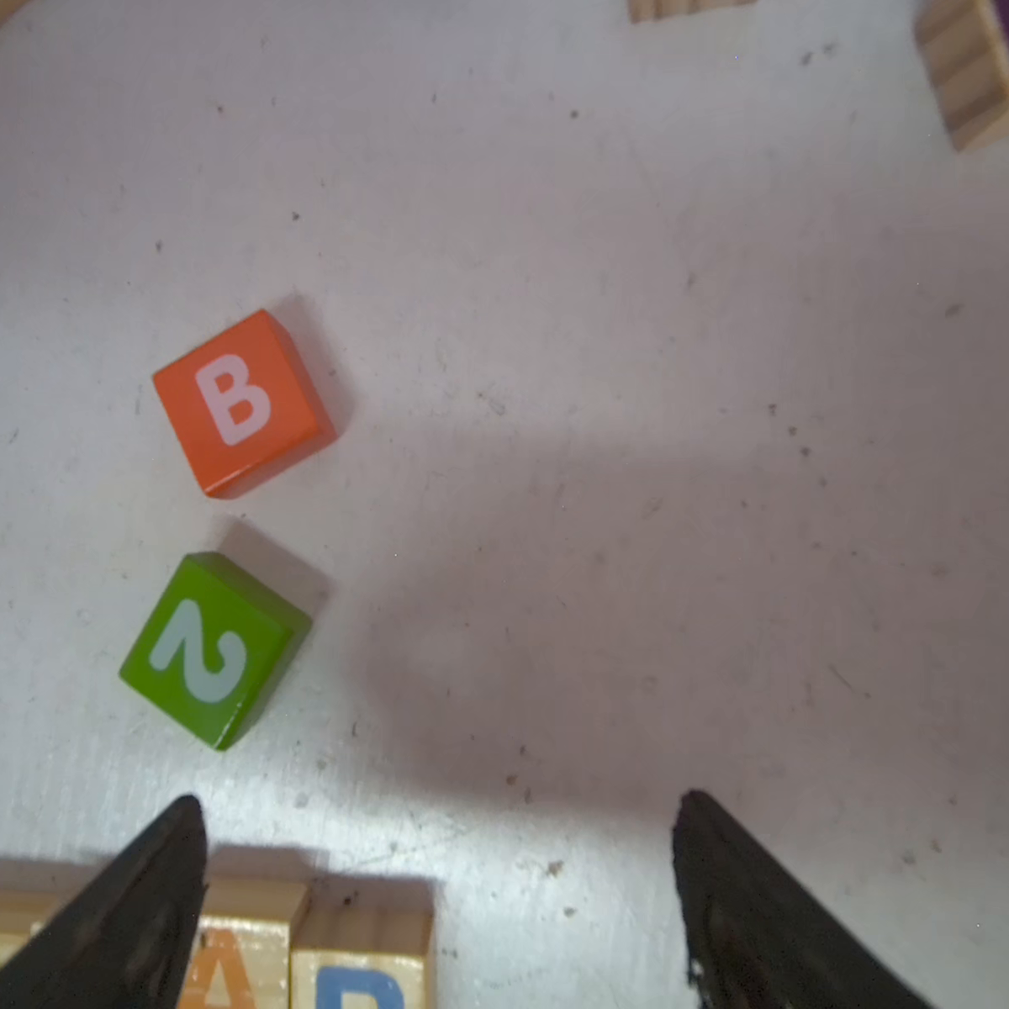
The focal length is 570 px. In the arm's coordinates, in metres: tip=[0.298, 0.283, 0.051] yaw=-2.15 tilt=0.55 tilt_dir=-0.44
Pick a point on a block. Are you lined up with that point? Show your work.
Block: pixel (241, 401)
Where the gripper would land: (470, 743)
Error right in the picture ≈ -0.053 m
Error up in the picture ≈ 0.075 m
Picture right, in the arm's axes = (cos(yaw), sin(yaw)) = (cos(-2.15), sin(-2.15)) = (-0.547, -0.837)
Picture up, in the arm's axes = (-sin(yaw), cos(yaw)) = (0.837, -0.547)
Move = error right × picture right + error up × picture up = -0.053 × (-0.547, -0.837) + 0.075 × (0.837, -0.547) = (0.092, 0.003) m
Goal = tip + move = (0.298, 0.283) + (0.092, 0.003) = (0.390, 0.286) m
Distance to move = √(0.092² + 0.003²) = 0.092 m
Lined up (within 0.02 m)? 0.092 ≥ 0.02, so no
